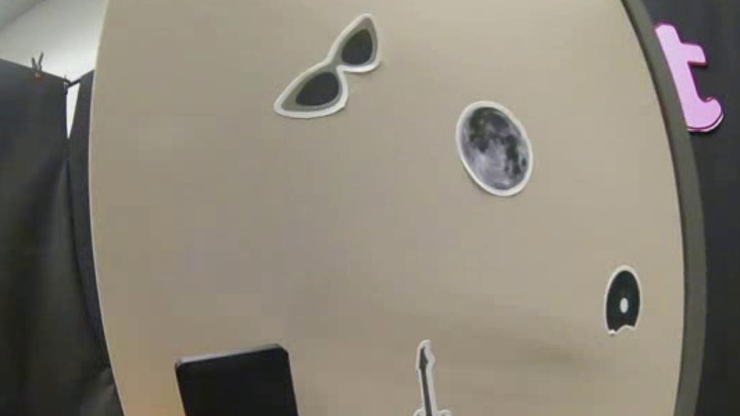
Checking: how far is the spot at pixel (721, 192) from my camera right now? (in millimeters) 710 millimeters
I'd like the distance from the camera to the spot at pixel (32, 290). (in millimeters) 852 millimeters
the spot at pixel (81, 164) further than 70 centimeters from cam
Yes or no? Yes
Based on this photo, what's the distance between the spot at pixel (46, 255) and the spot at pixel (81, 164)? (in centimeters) 29.3 centimeters
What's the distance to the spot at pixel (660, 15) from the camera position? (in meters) 0.774 meters
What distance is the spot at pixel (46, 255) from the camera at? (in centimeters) 91.5 centimeters
